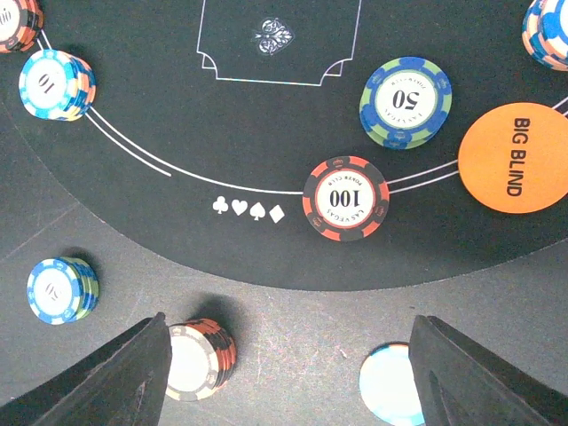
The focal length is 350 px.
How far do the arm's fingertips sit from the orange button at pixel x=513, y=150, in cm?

Distance from the claw tips to the orange button at pixel x=513, y=150 is estimated at 13.1 cm.

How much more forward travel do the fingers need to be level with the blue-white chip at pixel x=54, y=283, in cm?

The gripper's remaining advance to be level with the blue-white chip at pixel x=54, y=283 is 9.5 cm.

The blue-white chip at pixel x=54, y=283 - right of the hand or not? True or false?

false

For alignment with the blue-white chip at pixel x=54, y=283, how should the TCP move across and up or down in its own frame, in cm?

To center the blue-white chip at pixel x=54, y=283 on the tool axis, the gripper moves 14.1 cm left and 5.7 cm down.

